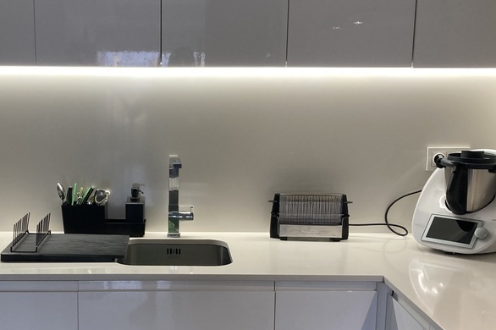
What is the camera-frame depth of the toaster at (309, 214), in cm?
256.1
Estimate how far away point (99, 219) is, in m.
2.57
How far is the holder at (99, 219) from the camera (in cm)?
261.8
